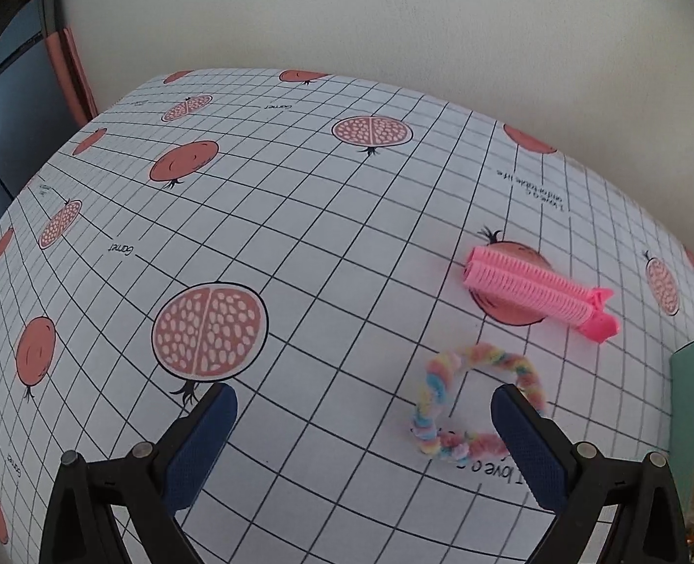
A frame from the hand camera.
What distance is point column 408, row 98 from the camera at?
289 millimeters
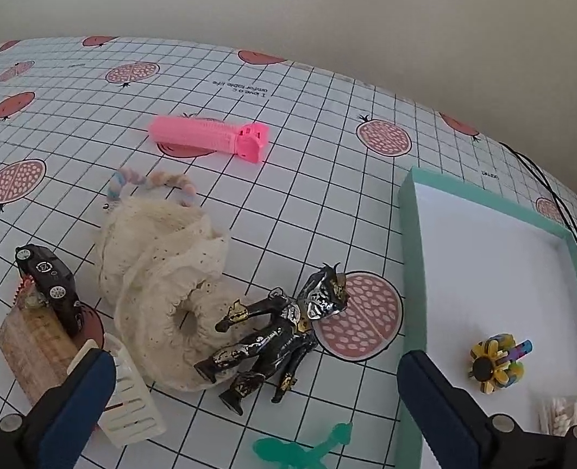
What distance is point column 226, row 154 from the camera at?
288 millimeters
